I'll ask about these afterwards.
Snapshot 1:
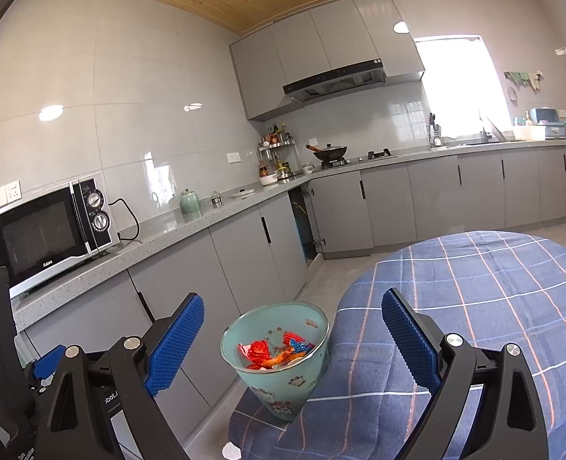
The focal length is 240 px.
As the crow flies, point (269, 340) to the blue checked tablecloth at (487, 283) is 1.7 ft.
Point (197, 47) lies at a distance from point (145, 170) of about 4.5 ft.
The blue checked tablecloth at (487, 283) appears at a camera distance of 1.1 ft.
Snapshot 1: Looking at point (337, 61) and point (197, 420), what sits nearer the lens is point (197, 420).
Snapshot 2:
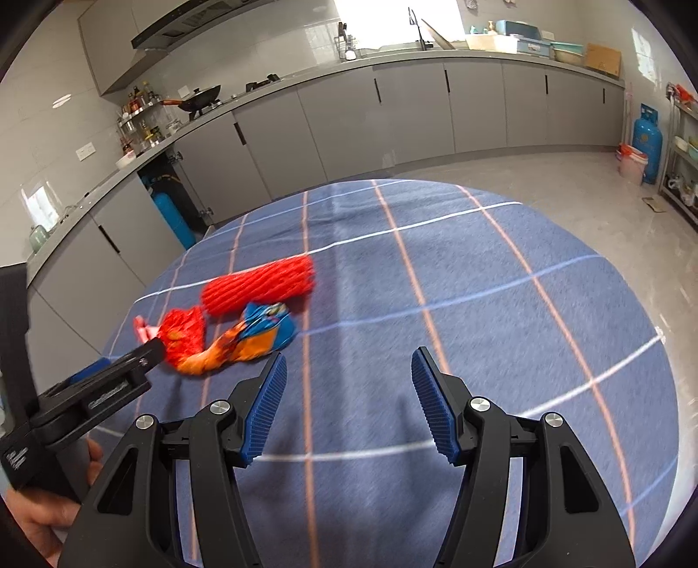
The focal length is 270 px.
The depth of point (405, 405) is 0.5 ft.
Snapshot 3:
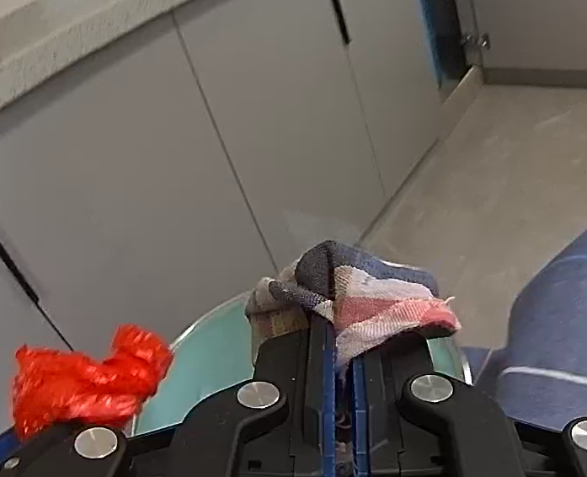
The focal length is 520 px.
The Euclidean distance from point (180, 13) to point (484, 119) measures 4.0 ft.
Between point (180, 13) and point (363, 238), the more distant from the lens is point (363, 238).
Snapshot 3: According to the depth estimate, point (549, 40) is 5.0 ft from the camera.
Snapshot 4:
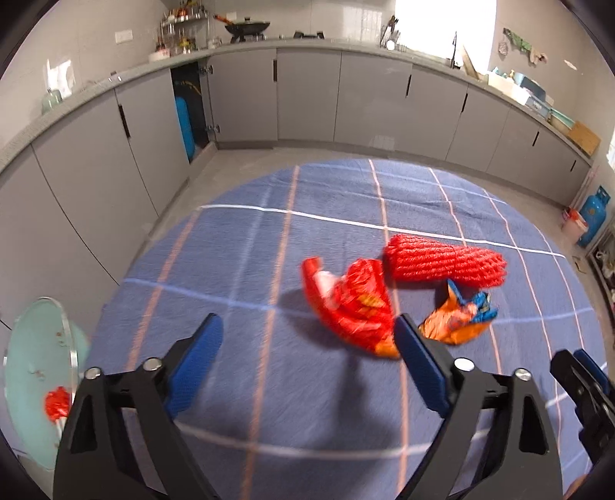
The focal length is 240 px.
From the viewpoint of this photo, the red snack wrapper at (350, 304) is 0.4 ft away.
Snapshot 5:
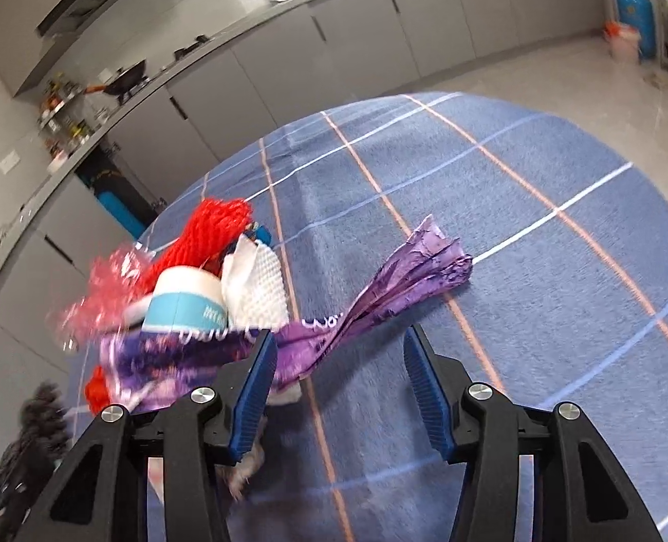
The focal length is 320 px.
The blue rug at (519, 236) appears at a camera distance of 0.5 ft.
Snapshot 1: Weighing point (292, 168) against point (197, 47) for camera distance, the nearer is point (197, 47).
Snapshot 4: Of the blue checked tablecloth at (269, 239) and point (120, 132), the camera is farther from point (120, 132).
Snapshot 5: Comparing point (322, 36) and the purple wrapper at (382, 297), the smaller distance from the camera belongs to the purple wrapper at (382, 297).
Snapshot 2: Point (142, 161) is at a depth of 3.2 ft.
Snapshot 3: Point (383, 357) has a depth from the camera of 0.3 ft.
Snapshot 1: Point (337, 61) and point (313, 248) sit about 5.7 ft from each other.
